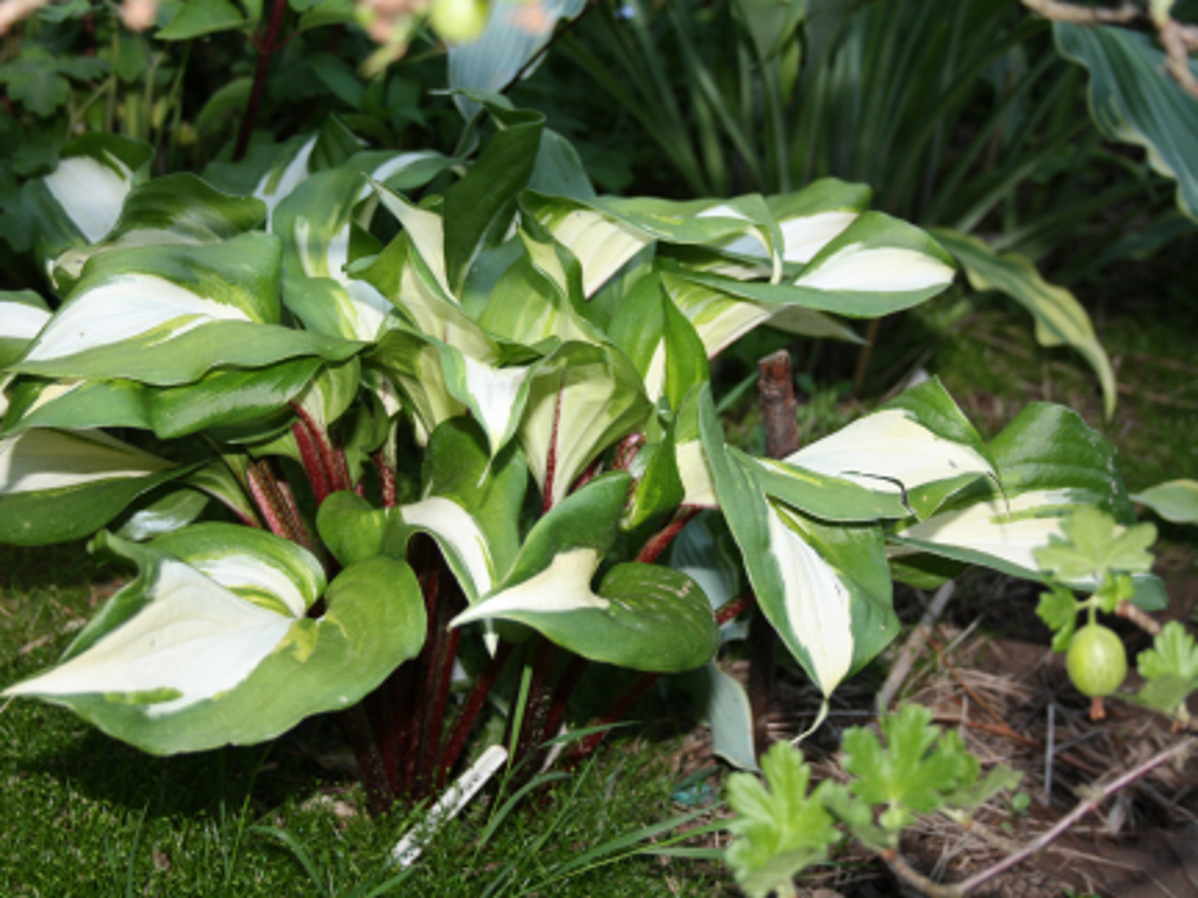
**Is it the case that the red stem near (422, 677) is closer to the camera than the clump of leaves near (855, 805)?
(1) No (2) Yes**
(1)

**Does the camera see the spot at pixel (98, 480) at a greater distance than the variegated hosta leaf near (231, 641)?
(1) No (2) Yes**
(2)

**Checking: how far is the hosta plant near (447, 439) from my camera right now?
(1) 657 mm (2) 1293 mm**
(1)

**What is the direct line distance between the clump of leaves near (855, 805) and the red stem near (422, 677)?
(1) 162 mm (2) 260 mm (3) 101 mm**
(2)

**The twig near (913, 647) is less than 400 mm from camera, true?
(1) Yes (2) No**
(2)

